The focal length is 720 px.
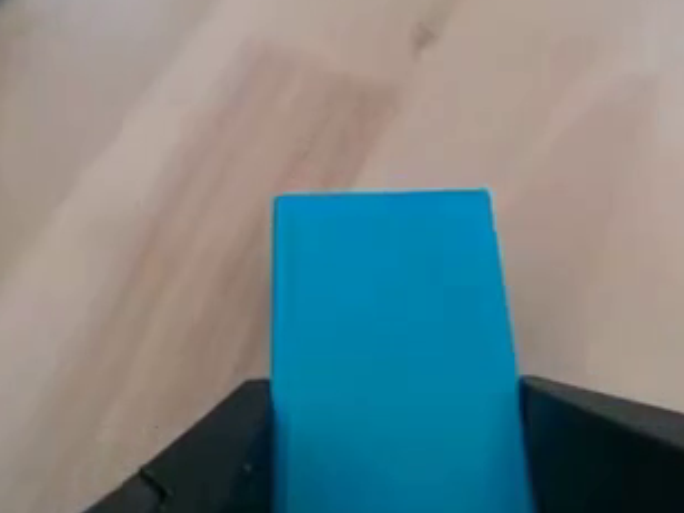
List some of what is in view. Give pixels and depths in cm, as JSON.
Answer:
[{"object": "block", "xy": [391, 373], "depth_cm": 9.7}]

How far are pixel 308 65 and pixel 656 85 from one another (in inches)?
2.93

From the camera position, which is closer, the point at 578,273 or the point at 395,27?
the point at 578,273

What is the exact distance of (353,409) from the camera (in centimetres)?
9.5

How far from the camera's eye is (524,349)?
0.411 ft

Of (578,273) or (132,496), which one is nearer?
(132,496)

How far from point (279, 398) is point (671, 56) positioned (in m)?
0.121

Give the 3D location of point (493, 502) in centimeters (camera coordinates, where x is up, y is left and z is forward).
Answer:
(-3.1, -1.9, 8.9)

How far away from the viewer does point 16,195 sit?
14.1 cm

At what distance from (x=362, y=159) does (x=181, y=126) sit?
3.8cm

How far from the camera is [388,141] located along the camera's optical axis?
0.148 meters

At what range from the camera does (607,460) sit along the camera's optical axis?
75mm

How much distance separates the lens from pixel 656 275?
0.437 feet

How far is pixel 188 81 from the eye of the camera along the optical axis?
156 millimetres

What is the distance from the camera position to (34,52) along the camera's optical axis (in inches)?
6.30

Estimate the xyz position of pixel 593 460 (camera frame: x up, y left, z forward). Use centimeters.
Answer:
(-2.2, -2.7, 7.7)

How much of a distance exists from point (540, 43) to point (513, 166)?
3.5cm

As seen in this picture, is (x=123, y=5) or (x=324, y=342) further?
(x=123, y=5)
